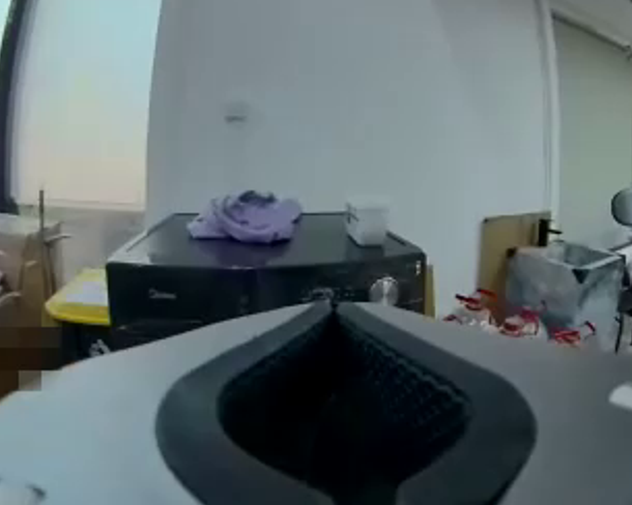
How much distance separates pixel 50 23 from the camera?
1.091 m

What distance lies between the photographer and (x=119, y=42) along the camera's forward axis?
1.211m

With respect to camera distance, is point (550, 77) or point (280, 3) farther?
point (550, 77)

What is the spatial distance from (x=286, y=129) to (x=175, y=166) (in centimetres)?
50.1

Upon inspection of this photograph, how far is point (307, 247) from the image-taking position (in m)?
0.651

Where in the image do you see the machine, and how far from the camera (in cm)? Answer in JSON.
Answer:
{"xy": [272, 265], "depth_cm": 54.4}

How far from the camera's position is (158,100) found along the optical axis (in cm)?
111.5

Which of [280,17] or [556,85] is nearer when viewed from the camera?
[280,17]

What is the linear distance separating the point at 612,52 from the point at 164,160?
139.92 inches

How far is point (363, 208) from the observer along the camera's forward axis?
61.8cm

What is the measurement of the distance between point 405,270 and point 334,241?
0.572ft

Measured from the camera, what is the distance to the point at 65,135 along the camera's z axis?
1.308 m

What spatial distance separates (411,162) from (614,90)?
2.312 m

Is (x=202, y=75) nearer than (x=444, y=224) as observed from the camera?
Yes

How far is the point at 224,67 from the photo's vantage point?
1.125 metres

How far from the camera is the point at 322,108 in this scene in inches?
49.61

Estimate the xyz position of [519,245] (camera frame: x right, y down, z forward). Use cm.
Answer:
(119.9, 1.6, 169.6)

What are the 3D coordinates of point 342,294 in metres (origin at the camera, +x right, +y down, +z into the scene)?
(0.047, 0.076, 0.573)
